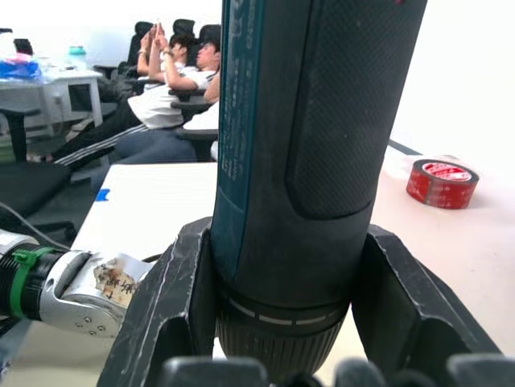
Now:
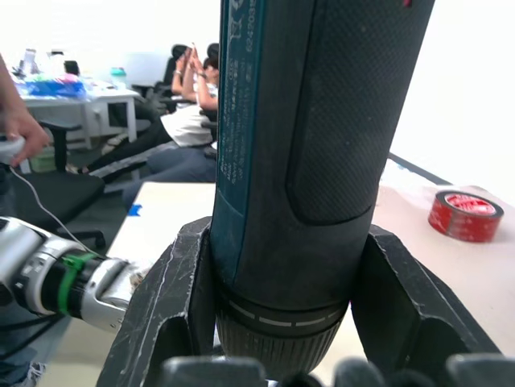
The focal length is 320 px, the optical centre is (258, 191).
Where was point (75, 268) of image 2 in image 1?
[27, 263]
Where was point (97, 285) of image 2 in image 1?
[56, 282]
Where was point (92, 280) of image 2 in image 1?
[50, 277]
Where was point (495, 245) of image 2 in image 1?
[471, 211]
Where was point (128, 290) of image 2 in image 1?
[92, 285]
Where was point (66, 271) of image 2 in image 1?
[17, 268]
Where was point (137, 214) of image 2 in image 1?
[105, 198]
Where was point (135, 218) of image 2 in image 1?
[103, 203]
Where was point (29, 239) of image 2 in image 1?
out of view
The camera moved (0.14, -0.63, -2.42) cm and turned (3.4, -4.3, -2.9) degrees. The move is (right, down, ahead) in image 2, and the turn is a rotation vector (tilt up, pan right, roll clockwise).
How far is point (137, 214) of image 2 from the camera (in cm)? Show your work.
In image 1: (105, 198)
Lens distortion: small
With the camera's turn undone = (105, 198) rotated by (-3.4, 4.3, 2.9) degrees = (133, 210)
Parallax in x = 133 - 137 = -4 px, too small to triangulate
Estimated depth: about 53.8 cm
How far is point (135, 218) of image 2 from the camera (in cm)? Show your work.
In image 1: (103, 203)
Lens distortion: small
With the camera's turn undone = (103, 203) rotated by (-3.4, 4.3, 2.9) degrees = (130, 214)
Parallax in x = 130 - 135 = -5 px, too small to triangulate
Estimated depth: about 52.6 cm
